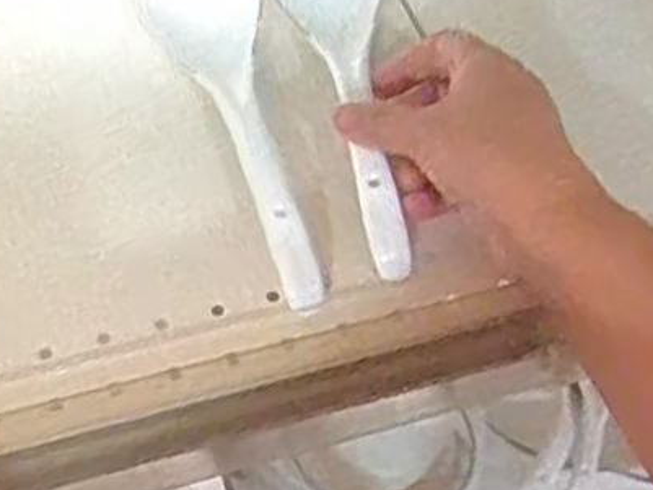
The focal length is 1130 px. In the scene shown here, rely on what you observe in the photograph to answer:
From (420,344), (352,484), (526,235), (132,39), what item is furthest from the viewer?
(352,484)

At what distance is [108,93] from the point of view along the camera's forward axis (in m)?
0.562

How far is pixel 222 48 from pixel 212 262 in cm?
12.1

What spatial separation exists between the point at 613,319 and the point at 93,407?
0.207 metres

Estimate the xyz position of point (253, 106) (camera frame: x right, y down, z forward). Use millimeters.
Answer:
(-35, -66, 534)

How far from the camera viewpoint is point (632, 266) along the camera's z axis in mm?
410

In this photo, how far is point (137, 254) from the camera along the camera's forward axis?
51.3cm

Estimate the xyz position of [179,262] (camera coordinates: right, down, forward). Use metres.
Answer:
(-0.066, 0.008, 0.509)

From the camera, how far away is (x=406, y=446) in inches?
31.88

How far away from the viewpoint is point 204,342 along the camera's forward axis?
18.99 inches

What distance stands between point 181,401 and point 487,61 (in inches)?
7.83

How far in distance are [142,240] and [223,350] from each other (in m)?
0.073

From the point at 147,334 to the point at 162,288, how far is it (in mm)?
25

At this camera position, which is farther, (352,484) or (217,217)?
(352,484)

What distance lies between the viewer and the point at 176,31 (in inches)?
22.64

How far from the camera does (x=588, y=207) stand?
43.4 cm

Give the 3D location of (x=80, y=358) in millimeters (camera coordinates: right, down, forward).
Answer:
(-104, 48, 478)

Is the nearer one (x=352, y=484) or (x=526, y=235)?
(x=526, y=235)

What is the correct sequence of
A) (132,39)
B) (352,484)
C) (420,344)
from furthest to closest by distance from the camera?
(352,484) > (132,39) > (420,344)

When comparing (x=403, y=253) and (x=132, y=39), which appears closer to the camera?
(x=403, y=253)

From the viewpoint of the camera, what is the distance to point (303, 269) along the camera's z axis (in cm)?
49.0

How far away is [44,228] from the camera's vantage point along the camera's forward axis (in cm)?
52.1

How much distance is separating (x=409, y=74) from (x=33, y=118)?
0.186 metres
